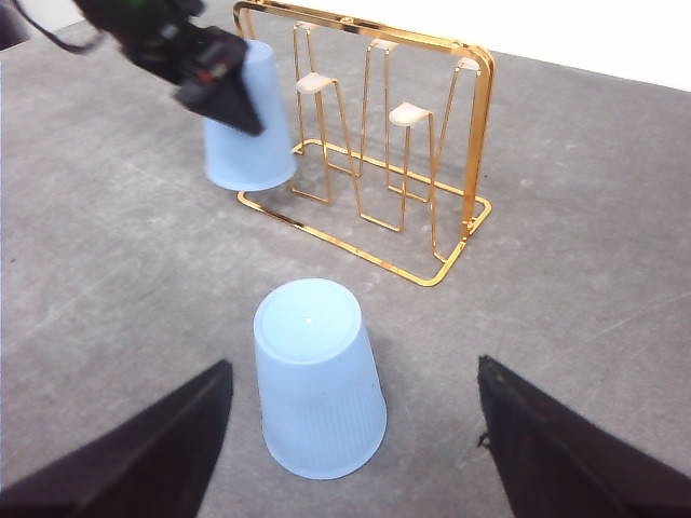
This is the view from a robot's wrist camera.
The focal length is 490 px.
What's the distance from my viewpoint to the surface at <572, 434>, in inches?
3.4 in.
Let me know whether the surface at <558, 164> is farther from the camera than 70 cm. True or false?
False.
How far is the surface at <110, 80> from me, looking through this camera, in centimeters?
69.5 cm.
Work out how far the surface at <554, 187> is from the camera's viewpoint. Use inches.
19.2 in.
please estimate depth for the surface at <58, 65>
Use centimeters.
74.1 cm.
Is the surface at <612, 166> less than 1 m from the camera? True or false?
True.
